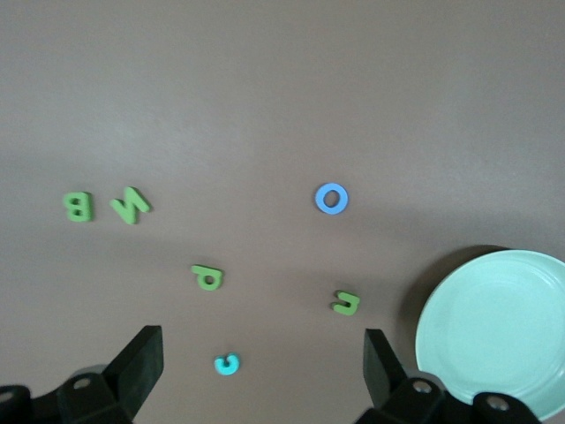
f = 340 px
How far away does the blue plate sit from the point where this was shot? Answer in cm. Reply in plain English. -> Roughly 38.0 centimeters.
Can you estimate how wide the small green letter at x=77, y=202 actually is? Answer in cm. Reply in plain English. -> 2.7 centimeters wide.
What distance is the small green letter at x=77, y=202 from the camera at? Answer in cm. Reply in plain English. -> Estimated at 36.4 centimeters.
